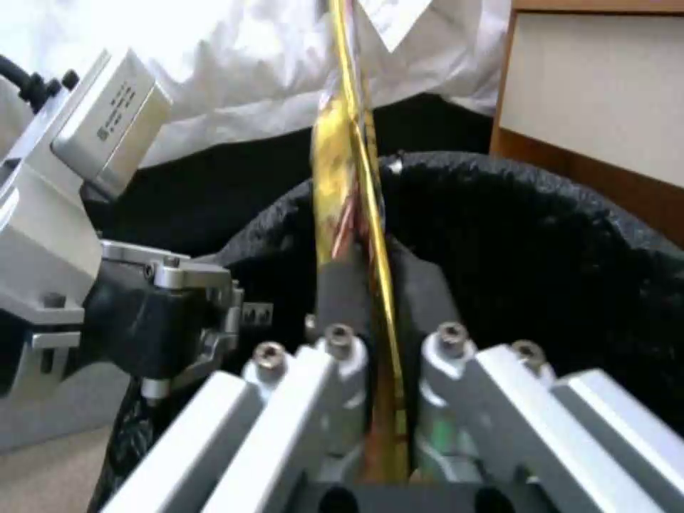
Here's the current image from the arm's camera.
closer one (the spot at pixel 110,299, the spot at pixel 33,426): the spot at pixel 110,299
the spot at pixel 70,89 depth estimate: 13.1 cm
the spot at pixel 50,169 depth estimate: 12.4 cm
